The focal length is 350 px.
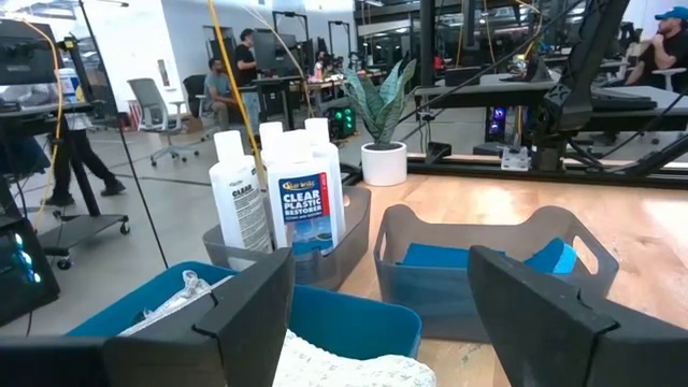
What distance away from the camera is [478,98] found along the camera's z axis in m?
1.08

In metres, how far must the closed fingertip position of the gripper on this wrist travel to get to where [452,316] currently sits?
0.24

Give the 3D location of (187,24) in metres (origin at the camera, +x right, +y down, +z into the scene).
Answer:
(-2.385, -2.595, 5.165)

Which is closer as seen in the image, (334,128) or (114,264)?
(114,264)

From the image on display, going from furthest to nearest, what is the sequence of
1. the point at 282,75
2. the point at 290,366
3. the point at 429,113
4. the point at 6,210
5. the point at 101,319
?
the point at 282,75
the point at 6,210
the point at 429,113
the point at 101,319
the point at 290,366

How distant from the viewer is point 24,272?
1.82 metres

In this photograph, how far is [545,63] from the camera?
1043 millimetres

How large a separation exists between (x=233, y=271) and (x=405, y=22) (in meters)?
4.95

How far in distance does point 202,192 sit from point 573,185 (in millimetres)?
3266

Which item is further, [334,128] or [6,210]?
[334,128]

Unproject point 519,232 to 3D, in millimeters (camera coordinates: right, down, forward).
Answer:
(197, 40, 396)

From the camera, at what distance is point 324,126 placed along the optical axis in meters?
0.41

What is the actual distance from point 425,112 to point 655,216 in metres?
0.77

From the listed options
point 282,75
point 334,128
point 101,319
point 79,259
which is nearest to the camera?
point 101,319

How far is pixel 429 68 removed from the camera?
1.15 meters

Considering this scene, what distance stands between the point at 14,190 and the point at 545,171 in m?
3.09

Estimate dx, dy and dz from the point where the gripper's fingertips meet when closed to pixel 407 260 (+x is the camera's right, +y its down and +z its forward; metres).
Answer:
(0.057, 0.050, 0.272)

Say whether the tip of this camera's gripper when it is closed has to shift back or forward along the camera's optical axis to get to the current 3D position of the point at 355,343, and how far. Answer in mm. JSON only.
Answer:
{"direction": "forward", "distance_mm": 174}

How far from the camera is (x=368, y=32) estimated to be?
4.81 metres

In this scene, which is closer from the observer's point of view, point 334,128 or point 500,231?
point 500,231

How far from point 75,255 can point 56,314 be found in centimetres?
72.9

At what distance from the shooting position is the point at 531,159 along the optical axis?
27.37 inches

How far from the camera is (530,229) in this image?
382 millimetres

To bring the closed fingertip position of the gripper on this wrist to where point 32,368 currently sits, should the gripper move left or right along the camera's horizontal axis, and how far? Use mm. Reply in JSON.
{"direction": "left", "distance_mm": 42}

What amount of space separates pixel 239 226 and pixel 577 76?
589mm

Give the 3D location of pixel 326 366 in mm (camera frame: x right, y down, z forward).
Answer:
(-12, 98, 202)

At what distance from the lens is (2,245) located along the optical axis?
5.748 feet
